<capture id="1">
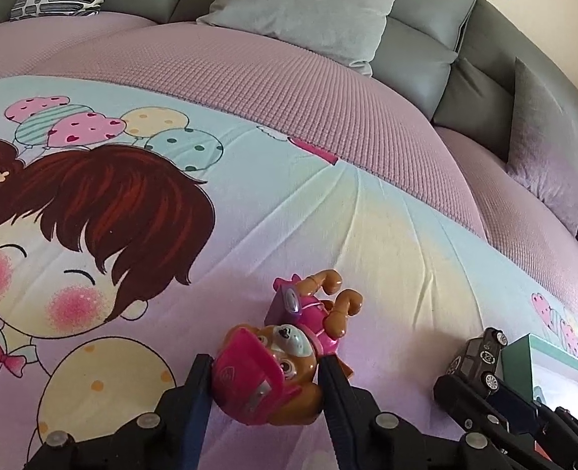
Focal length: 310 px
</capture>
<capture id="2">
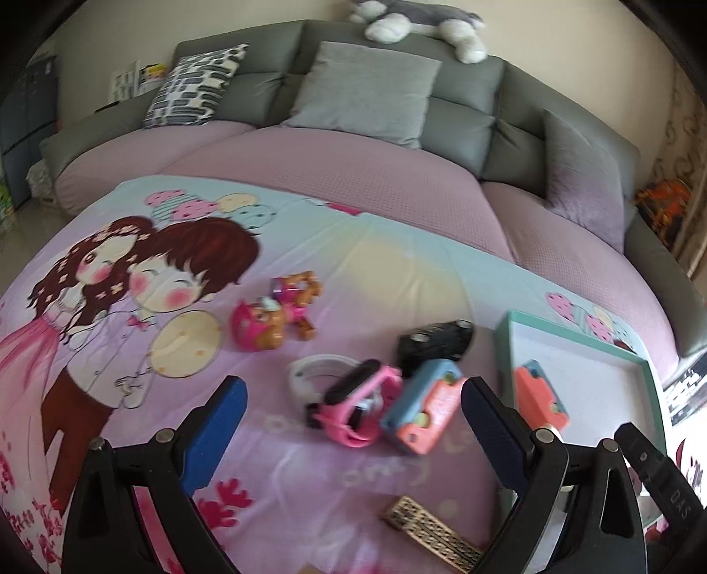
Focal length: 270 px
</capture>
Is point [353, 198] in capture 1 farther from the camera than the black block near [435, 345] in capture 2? Yes.
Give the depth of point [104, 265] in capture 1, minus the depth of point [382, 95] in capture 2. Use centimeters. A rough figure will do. -46 cm.
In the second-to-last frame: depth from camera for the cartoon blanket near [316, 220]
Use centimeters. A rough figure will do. 21 cm.
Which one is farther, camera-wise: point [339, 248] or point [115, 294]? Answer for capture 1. Point [339, 248].
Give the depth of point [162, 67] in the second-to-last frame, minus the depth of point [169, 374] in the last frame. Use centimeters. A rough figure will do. 18 cm.
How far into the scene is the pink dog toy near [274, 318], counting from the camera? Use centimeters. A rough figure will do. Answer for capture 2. 18 cm.
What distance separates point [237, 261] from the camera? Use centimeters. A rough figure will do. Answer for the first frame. 17 cm.
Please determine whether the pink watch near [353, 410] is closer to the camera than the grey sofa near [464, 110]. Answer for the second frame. Yes.
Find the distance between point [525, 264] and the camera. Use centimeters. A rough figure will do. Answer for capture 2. 42 cm.
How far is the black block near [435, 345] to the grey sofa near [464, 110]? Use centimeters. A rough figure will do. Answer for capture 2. 90 cm.
